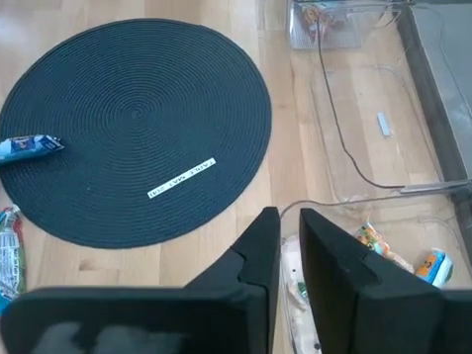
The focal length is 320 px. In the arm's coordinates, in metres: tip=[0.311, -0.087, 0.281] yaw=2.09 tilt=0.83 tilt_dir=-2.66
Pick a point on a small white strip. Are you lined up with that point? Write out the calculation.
Small white strip: at (209, 163)
Where the gripper would land if lowered vertically: (256, 307)
Error right in the picture ≈ -0.066 m
Error up in the picture ≈ 0.181 m
Picture right, in the arm's axes = (cos(yaw), sin(yaw)) = (cos(2.09), sin(2.09)) = (-0.496, 0.868)
Picture up, in the arm's axes = (-sin(yaw), cos(yaw)) = (-0.868, -0.496)
Move = error right · picture right + error up · picture up = -0.066 · (-0.496, 0.868) + 0.181 · (-0.868, -0.496) = (-0.124, -0.147) m
Goal = tip + move = (0.311, -0.087) + (-0.124, -0.147) = (0.187, -0.234) m
Distance to move = √((-0.124)² + (-0.147)²) = 0.192 m
Lined up (within 0.02 m)? 0.192 ≥ 0.02, so no
